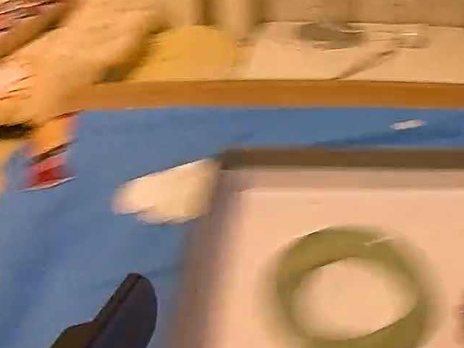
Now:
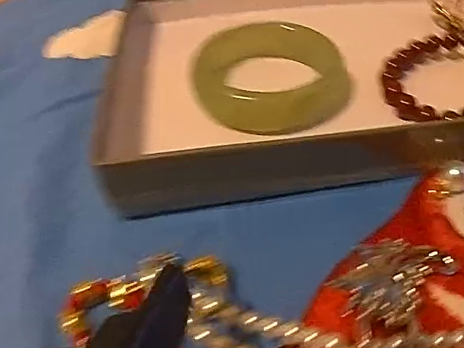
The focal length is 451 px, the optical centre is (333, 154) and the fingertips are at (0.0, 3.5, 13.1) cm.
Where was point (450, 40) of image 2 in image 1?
out of view
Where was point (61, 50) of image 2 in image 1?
[139, 202]
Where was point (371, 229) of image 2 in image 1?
out of view
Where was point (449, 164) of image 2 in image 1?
out of view
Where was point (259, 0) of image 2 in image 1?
[352, 180]
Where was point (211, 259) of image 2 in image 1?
out of view
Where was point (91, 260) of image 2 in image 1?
out of view
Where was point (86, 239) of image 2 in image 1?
out of view
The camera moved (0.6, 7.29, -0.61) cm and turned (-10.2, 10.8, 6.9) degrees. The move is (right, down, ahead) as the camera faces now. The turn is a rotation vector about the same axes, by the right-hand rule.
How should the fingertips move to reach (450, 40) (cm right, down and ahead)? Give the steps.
Same point in image 1: out of view, so can't triangulate
Estimated depth ≈ 26.1 cm
Right of the camera ≈ 7.1 cm
Down from the camera ≈ -6.9 cm
From the fingertips = (right, down, depth) - fingertips = (7.1, -6.9, 26.1) - (0.0, 3.5, 13.1) = (7.1, -10.4, 13.0) cm
Would closing now pinch that exact spot? no
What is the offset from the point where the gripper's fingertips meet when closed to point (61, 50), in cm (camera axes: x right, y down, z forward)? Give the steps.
Same point in image 1: (139, 202)
Lens distortion: too large to triangulate
Estimated depth ≈ 25.6 cm
Right of the camera ≈ -18.2 cm
Down from the camera ≈ -7.0 cm
From the fingertips = (right, down, depth) - fingertips = (-18.2, -7.0, 25.6) - (0.0, 3.5, 13.1) = (-18.2, -10.5, 12.5) cm
Would closing now pinch that exact spot? no
